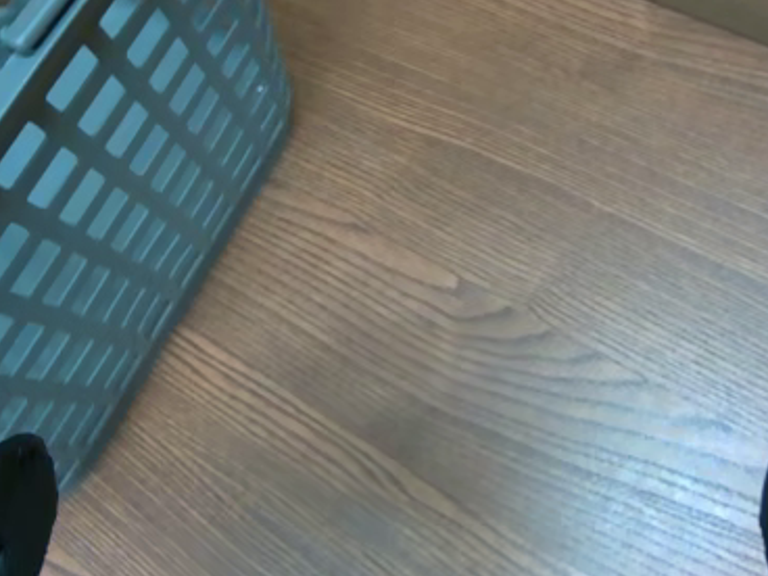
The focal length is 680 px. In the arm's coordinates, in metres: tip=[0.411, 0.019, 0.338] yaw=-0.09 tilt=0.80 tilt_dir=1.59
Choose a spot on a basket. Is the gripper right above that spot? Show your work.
Basket: at (7, 80)
Spot straight below the gripper: (452, 476)
Error right in the picture ≈ -0.138 m
Error up in the picture ≈ 0.121 m
Picture right, in the arm's axes = (cos(yaw), sin(yaw)) = (cos(-0.09), sin(-0.09)) = (0.996, -0.090)
Picture up, in the arm's axes = (-sin(yaw), cos(yaw)) = (0.090, 0.996)
Move = error right × picture right + error up × picture up = -0.138 × (0.996, -0.090) + 0.121 × (0.090, 0.996) = (-0.127, 0.133) m
New position = tip + move = (0.411, 0.019) + (-0.127, 0.133) = (0.284, 0.152) m
Length of the move = √((-0.127)² + 0.133²) = 0.184 m
Lined up (within 0.02 m)? 0.184 ≥ 0.02, so no
